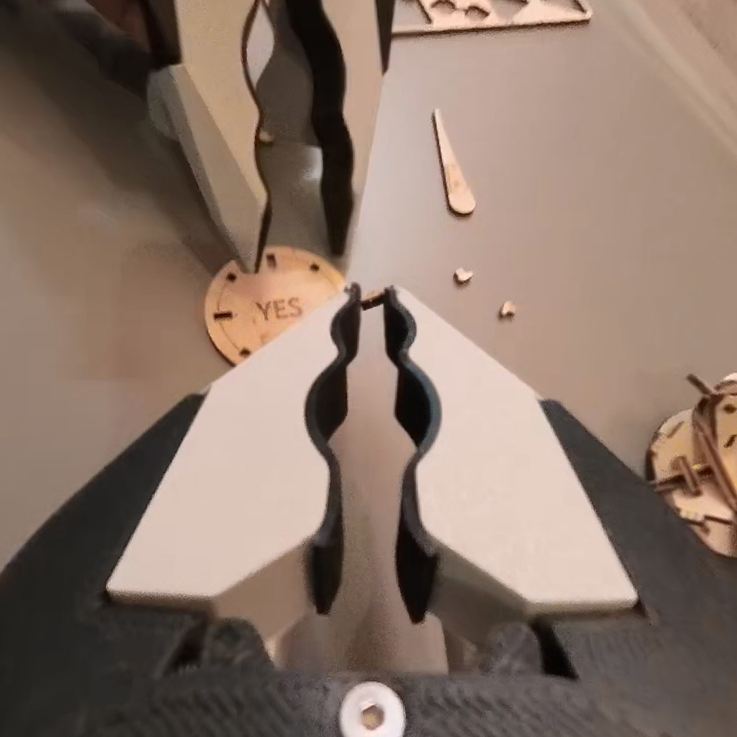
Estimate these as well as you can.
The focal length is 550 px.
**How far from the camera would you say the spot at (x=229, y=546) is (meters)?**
Maybe 0.071 meters.

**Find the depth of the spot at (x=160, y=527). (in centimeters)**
Roughly 7.3 centimeters.

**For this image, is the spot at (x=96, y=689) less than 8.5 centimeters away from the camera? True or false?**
True

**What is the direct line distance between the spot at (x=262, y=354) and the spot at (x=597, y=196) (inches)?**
approx 8.2 inches

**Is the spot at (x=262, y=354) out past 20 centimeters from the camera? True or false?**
False

